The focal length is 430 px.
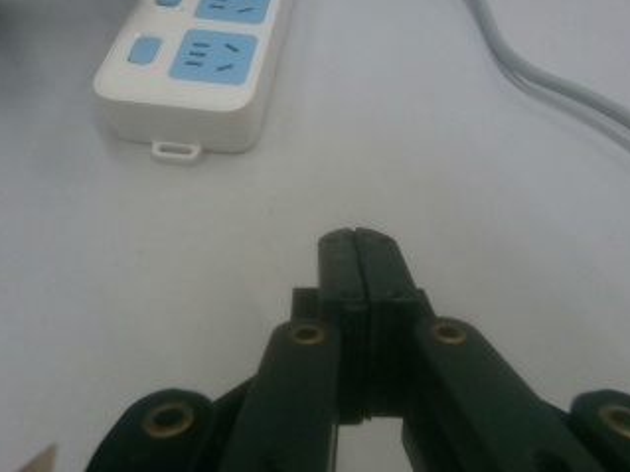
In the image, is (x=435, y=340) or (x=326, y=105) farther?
(x=326, y=105)

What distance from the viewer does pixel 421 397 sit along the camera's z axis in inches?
2.65

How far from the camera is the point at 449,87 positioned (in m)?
0.231

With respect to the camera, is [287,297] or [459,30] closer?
[287,297]

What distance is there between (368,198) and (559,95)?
128 mm

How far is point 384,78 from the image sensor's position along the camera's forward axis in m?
0.232

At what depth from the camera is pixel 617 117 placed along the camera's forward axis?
0.728ft

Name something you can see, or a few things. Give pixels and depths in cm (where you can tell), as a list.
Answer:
- grey cord (615, 111)
- strip (196, 66): 18.9 cm

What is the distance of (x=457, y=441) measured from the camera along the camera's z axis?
55mm

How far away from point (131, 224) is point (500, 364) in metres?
0.161

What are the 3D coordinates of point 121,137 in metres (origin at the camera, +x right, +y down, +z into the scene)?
(-0.093, -0.047, 0.205)

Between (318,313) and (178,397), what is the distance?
0.032 meters

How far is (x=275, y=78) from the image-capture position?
9.00 inches

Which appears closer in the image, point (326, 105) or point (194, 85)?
point (194, 85)

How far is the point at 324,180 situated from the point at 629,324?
0.452 ft

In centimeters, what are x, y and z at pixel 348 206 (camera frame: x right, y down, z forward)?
(1.5, -1.3, 19.1)

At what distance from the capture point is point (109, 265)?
174 millimetres

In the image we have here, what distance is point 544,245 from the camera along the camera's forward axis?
18.5 centimetres
